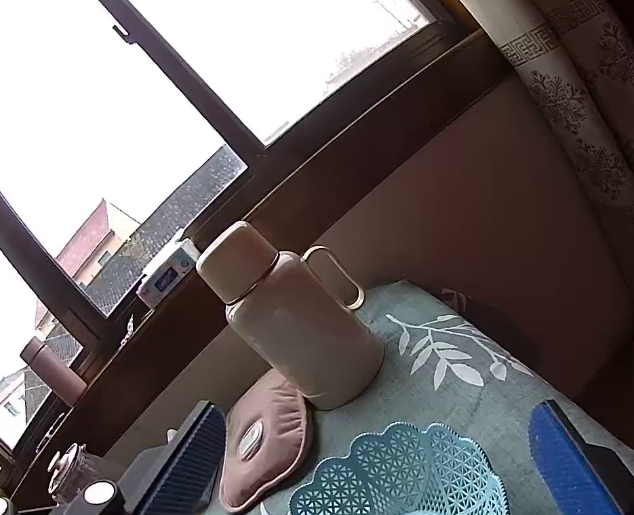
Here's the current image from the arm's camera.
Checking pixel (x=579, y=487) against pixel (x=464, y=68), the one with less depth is pixel (x=579, y=487).
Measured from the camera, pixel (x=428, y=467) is 29.4 centimeters away.
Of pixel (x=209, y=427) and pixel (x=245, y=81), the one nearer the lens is pixel (x=209, y=427).
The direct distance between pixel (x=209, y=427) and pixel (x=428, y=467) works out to 25.1 centimeters.
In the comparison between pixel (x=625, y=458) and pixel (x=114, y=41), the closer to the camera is pixel (x=625, y=458).
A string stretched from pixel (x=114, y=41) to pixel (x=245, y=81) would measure 33.5 centimeters.
